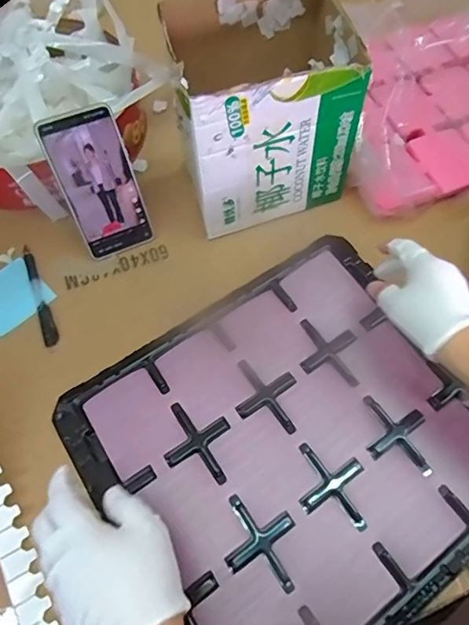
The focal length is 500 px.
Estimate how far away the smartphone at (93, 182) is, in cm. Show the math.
Edges: (70, 113), (123, 251)
True size across the line of sight ≈ 16.2 cm
Apparent size = √((123 - 70)² + (251 - 113)²) = 148 px
Distance = focal length × true size / apparent size = 500 × 16.2 / 148 = 54.7 cm
